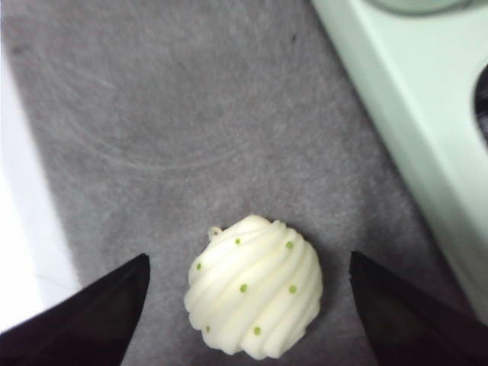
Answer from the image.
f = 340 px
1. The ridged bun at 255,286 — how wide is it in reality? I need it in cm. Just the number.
5.4
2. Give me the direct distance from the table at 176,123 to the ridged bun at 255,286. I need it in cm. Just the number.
9.1
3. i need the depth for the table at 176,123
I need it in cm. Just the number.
17.3
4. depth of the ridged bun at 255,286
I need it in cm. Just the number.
12.7
